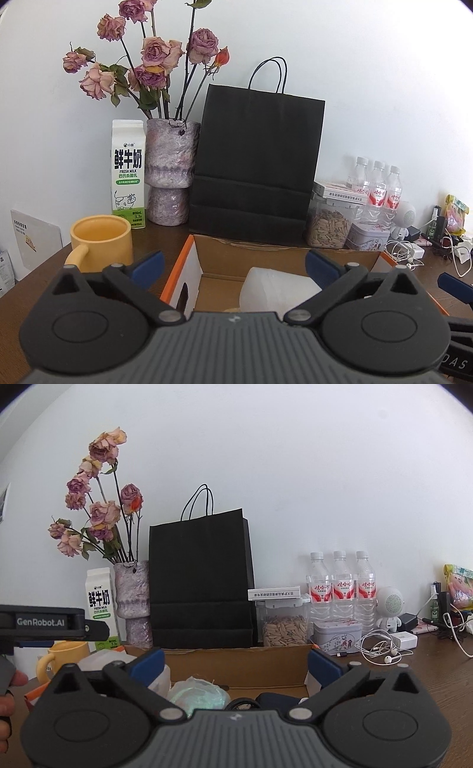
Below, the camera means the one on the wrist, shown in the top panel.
Q1. Which sits closer to the camera, the open cardboard box near (x=260, y=251) or the yellow mug near (x=100, y=242), in this frame? Tell me briefly.
A1. The yellow mug, I think.

Q2. Which sits closer to the camera, the point at (x=202, y=259) or the milk carton near (x=129, y=175), in this frame? Tell me briefly.
A2. The point at (x=202, y=259), I think.

Q3. Which sits closer to the camera, the black paper bag near (x=257, y=160) or the point at (x=101, y=235), in this frame? Tell me briefly.
A3. The point at (x=101, y=235), I think.

Q4. I'd like the distance from the camera to the point at (x=212, y=205). Roughly is fine. Answer in a sentence.
A4. The point at (x=212, y=205) sits about 47 centimetres away.

Q5. I want to know how far the point at (x=139, y=109) is from the camera. Roughly is fine. Answer in a sentence.
A5. It's roughly 53 centimetres from the lens.

Q6. Along the viewing direction, how far away is the point at (x=388, y=80)? Roughly is fine. Answer in a sentence.
A6. Its depth is about 47 centimetres.

